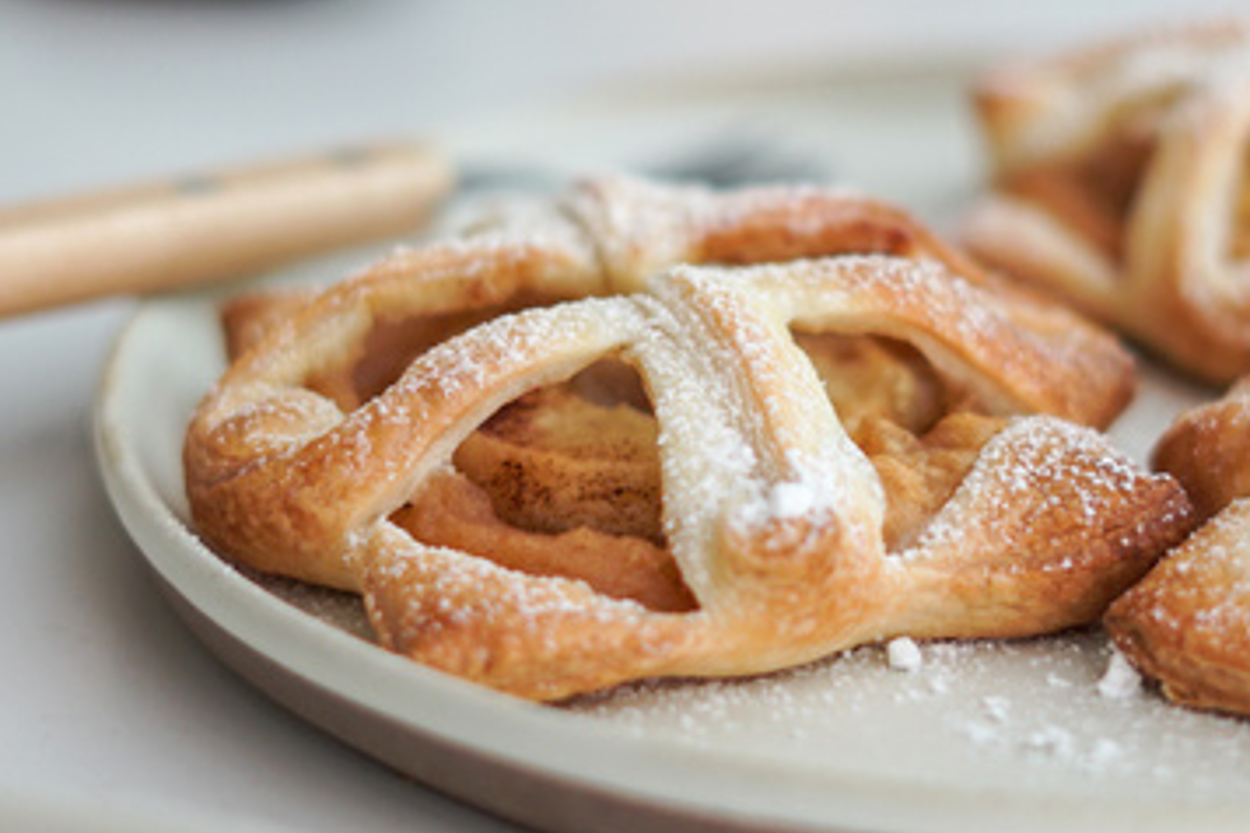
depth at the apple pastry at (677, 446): 36.4 cm.
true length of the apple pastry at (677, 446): 9.9 cm.
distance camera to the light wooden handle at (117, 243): 41.1 cm.
